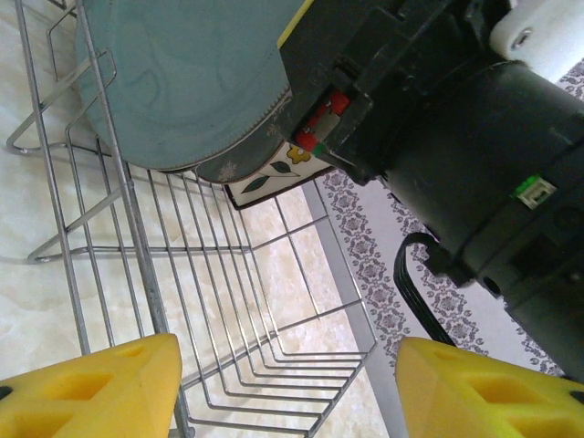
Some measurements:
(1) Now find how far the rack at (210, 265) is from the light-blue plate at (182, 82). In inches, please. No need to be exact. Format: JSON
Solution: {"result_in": 8}
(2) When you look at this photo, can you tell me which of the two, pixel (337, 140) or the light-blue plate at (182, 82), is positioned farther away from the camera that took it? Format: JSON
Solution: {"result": "light-blue plate at (182, 82)"}
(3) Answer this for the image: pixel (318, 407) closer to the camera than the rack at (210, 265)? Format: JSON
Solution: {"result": false}
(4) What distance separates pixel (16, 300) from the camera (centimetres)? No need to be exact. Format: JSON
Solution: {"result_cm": 21}
